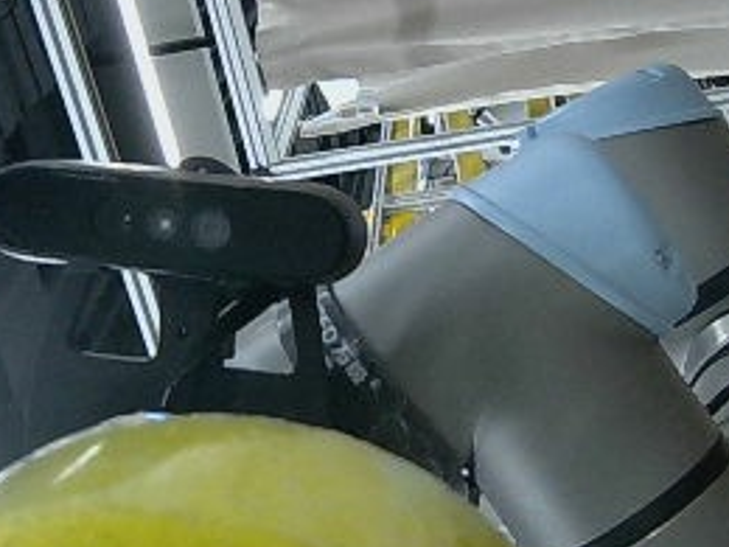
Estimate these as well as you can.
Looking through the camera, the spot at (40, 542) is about 0.12 m away.
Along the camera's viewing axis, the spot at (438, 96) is 2.16 m out.
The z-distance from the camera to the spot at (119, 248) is 0.29 m.
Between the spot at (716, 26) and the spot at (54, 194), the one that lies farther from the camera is the spot at (716, 26).
